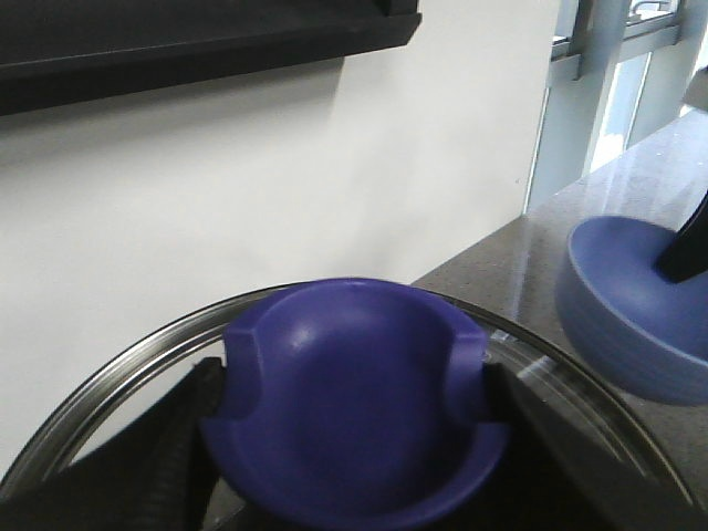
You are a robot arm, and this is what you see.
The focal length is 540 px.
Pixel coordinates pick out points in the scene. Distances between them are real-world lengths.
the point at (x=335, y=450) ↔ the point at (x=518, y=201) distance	76.0 cm
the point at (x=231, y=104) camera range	39.9 cm
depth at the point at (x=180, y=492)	9.1 cm
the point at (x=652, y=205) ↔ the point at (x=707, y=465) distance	52.3 cm
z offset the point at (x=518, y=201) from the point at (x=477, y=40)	22.6 cm
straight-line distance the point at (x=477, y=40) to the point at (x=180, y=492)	58.8 cm
